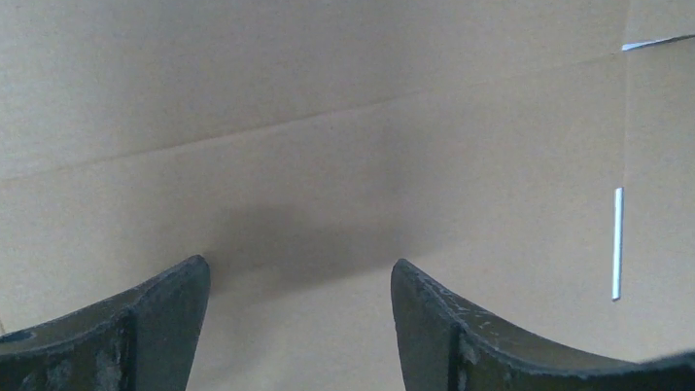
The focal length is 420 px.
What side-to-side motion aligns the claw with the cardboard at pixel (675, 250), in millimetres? 184 mm to the right.
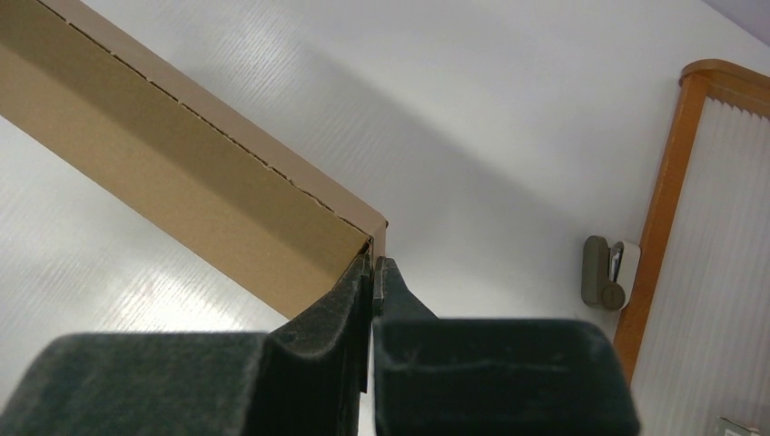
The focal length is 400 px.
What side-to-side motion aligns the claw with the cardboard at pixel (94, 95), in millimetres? 129 mm to the left.
